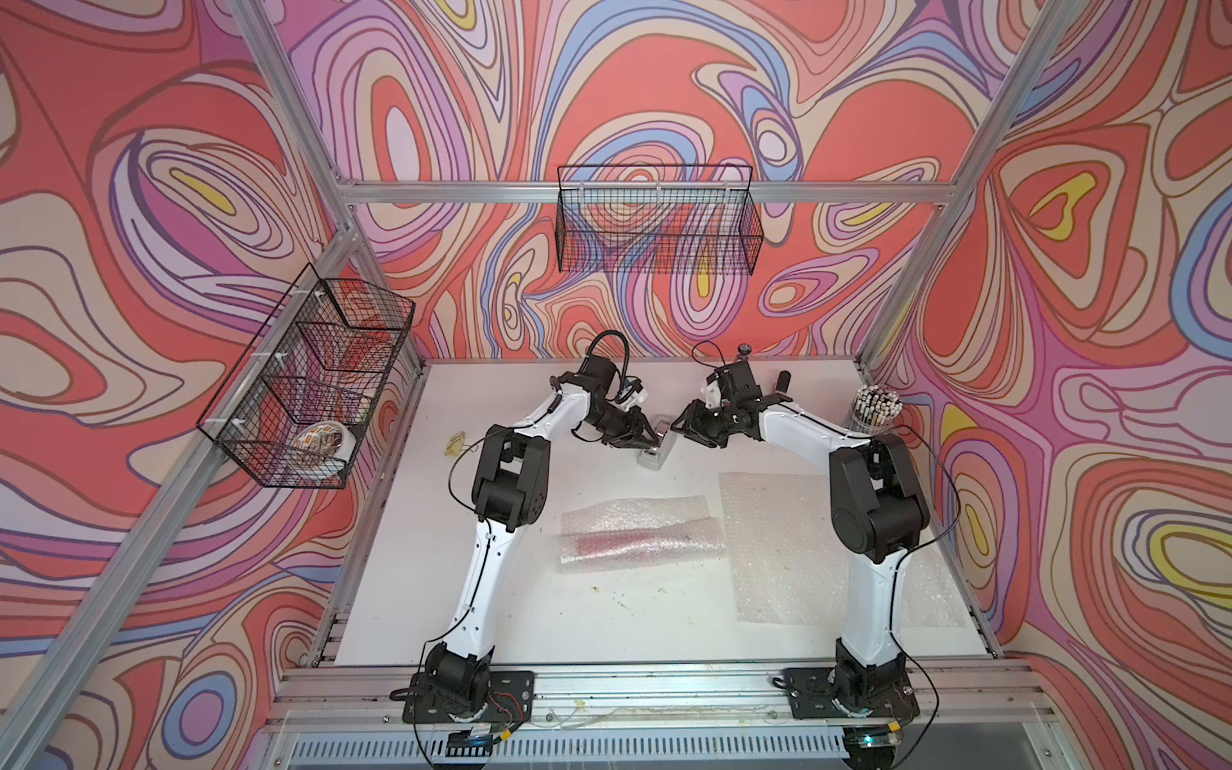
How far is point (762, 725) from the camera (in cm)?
72.7
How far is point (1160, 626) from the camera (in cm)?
57.6
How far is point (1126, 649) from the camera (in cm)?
62.2
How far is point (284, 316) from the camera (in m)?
0.766
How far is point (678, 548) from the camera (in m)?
0.851
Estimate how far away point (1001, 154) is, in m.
0.829
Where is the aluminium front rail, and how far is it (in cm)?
(732, 720), 73.4 cm
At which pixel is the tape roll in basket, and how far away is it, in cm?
(333, 438), 73.0 cm
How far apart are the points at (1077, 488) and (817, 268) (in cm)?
62.1
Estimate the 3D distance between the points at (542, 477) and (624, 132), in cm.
64.3
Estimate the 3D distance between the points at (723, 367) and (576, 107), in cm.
52.5
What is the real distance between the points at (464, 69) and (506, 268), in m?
0.375
